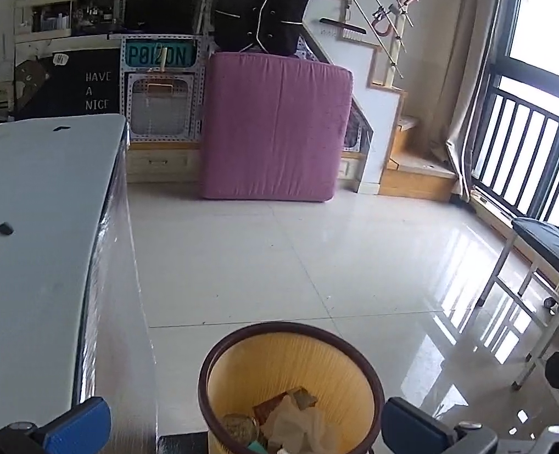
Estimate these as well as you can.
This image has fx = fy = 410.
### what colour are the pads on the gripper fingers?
Blue

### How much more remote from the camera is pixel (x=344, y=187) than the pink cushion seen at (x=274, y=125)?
0.58 m

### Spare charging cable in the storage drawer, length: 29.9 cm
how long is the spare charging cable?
The spare charging cable is 29.9 cm long.

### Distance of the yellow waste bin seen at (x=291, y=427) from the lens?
0.55 m

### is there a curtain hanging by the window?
Yes, there is

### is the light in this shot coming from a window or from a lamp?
Daylight from a window

